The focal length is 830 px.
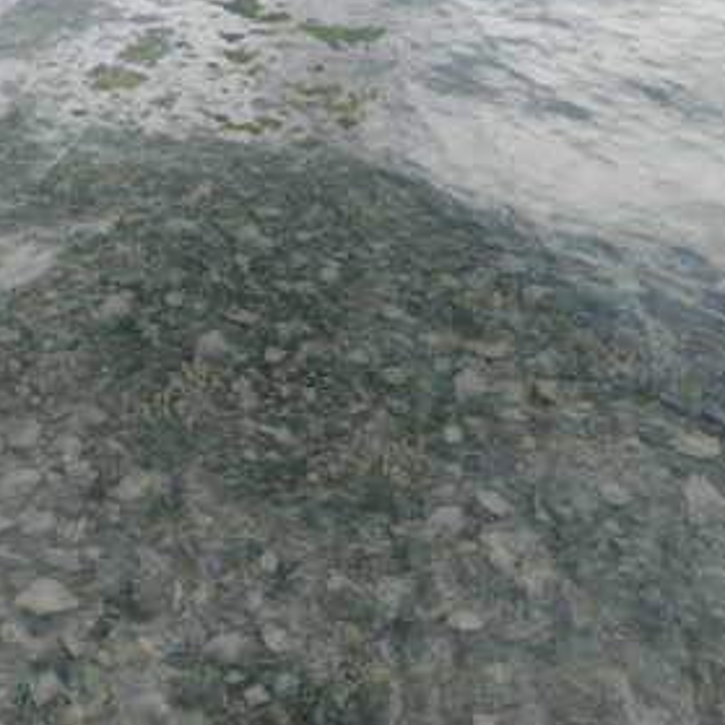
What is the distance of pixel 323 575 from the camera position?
4.16 metres

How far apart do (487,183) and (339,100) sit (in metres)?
1.79

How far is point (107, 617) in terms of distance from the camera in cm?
382

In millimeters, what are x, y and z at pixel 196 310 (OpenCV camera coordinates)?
(-1145, -355, 5495)

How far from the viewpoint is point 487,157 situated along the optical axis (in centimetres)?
705

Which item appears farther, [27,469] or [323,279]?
[323,279]

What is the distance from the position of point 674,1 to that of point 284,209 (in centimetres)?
548

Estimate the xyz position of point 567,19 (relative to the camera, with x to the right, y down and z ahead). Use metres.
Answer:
(1.98, -3.52, 9.11)

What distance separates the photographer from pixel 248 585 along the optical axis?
159 inches

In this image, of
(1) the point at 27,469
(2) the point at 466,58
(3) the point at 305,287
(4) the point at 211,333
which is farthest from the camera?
(2) the point at 466,58

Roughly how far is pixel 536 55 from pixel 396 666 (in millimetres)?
6494

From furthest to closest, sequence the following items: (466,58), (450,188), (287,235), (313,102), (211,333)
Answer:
(466,58), (313,102), (450,188), (287,235), (211,333)

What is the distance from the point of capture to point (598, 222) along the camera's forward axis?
654 centimetres

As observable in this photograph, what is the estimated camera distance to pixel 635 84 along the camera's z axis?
8037 mm

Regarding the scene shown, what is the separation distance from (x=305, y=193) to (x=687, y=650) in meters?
4.06

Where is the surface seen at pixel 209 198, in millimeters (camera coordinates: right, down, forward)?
(-1239, -1300, 6445)

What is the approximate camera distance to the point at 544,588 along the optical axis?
14.0 feet

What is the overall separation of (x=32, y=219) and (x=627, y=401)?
4327mm

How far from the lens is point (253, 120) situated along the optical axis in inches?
291

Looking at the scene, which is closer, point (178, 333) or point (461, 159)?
point (178, 333)

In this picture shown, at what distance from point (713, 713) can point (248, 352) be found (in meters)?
2.96

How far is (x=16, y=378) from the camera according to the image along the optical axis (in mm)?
4867

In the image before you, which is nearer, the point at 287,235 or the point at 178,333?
the point at 178,333
